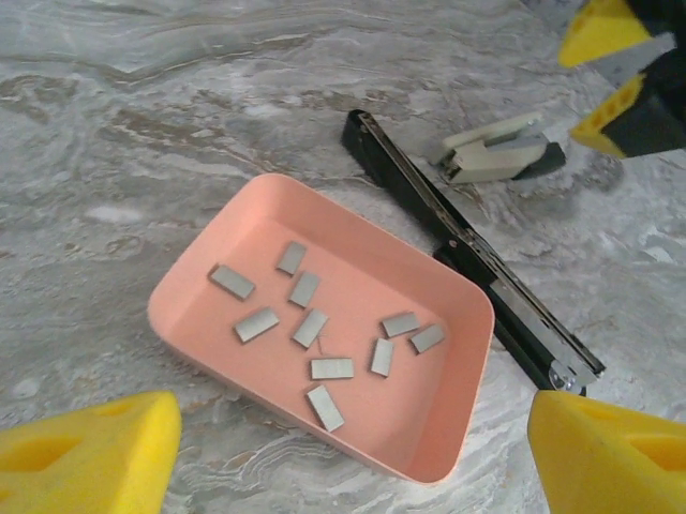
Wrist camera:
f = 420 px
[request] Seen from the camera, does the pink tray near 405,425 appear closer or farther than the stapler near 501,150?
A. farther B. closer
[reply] B
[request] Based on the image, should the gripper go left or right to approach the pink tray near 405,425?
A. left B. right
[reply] B
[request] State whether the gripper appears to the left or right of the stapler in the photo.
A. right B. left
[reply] B
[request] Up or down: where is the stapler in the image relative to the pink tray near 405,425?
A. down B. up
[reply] B
